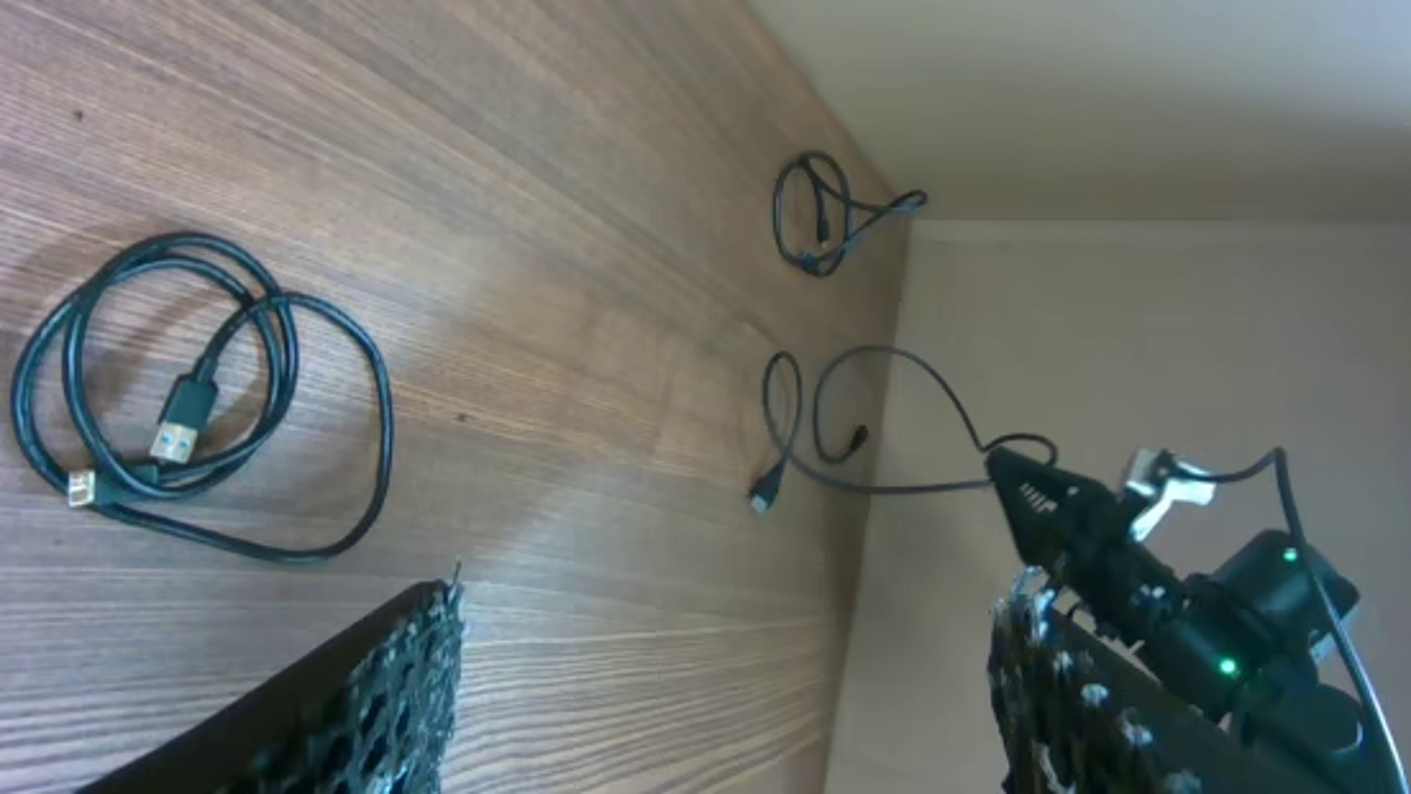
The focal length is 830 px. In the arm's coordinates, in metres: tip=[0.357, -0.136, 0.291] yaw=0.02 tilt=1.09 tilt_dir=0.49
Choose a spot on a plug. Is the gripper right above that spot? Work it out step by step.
Plug: pixel (188, 408)
Going straight down, the gripper lands: left of the picture
Gap right in the picture ~ 0.080 m
Gap up in the picture ~ -0.005 m
Picture right, in the arm's axes = (cos(yaw), sin(yaw)) = (cos(0.02), sin(0.02)) = (1.000, 0.020)
Picture up, in the arm's axes = (-sin(yaw), cos(yaw)) = (-0.020, 1.000)
Move = gap right * picture right + gap up * picture up = 0.080 * (1.000, 0.020) + (-0.005) * (-0.020, 1.000) = (0.080, -0.003) m
New position = tip + move = (0.357, -0.136) + (0.080, -0.003) = (0.437, -0.139) m
Length of the move = sqrt(0.080**2 + (-0.003)**2) = 0.080 m
Lined up (within 0.02 m)? 0.080 >= 0.02, so no
